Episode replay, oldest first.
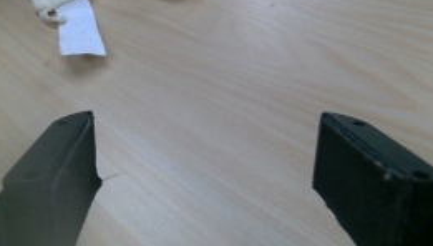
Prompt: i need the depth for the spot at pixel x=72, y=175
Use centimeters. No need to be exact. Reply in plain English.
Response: Roughly 8 cm.

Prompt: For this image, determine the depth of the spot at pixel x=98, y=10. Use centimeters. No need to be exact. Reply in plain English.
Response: 27 cm.

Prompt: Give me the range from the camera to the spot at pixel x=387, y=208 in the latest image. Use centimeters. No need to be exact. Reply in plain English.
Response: 7 cm or so.

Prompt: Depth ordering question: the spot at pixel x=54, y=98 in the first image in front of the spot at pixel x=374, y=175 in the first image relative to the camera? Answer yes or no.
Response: no

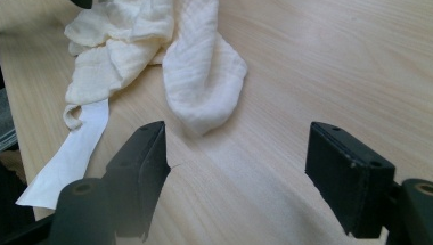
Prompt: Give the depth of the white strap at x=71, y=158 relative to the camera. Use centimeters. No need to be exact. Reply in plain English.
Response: About 18 cm.

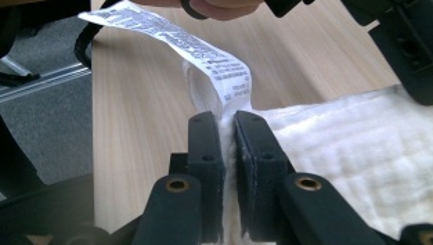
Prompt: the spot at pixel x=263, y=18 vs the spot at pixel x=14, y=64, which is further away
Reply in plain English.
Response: I'd go with the spot at pixel x=14, y=64.

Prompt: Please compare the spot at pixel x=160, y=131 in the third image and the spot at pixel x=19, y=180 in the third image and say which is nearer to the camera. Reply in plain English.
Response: Looks like the spot at pixel x=160, y=131 in the third image.

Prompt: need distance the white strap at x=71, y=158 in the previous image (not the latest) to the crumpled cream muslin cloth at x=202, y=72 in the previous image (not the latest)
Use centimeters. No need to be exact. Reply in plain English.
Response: About 11 cm, straight-line.

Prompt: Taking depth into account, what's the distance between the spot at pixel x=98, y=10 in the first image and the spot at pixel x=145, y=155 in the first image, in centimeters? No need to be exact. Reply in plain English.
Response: Estimated: 15 cm.

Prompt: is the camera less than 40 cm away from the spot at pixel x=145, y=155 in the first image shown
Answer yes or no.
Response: yes

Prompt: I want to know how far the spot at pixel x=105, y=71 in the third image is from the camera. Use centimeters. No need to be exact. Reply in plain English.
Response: About 24 cm.

